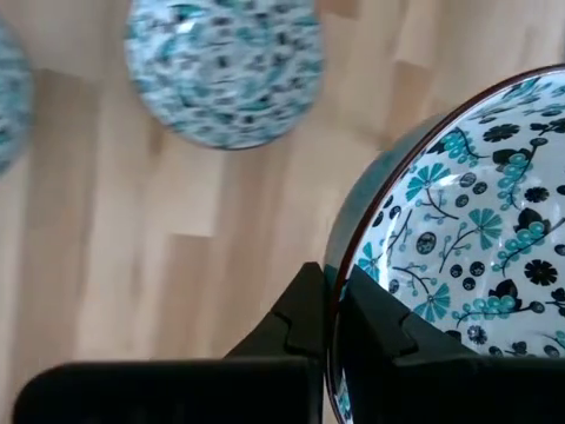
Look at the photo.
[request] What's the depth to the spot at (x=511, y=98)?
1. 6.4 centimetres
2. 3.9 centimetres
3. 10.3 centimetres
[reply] 3. 10.3 centimetres
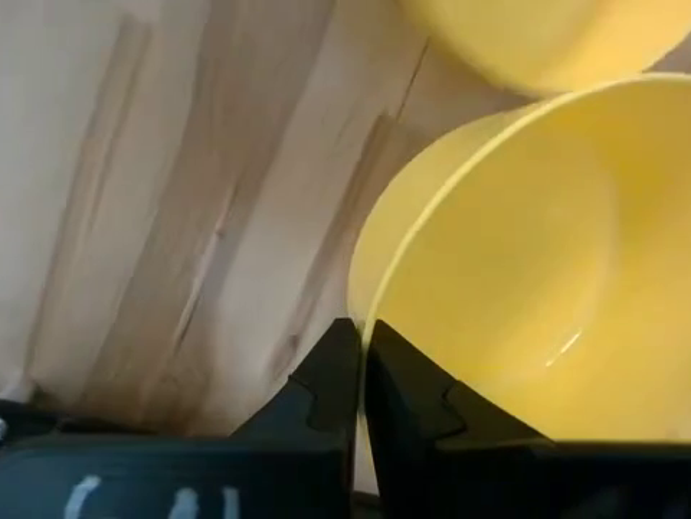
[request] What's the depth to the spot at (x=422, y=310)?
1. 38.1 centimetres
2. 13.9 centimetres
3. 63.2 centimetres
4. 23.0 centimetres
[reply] 2. 13.9 centimetres
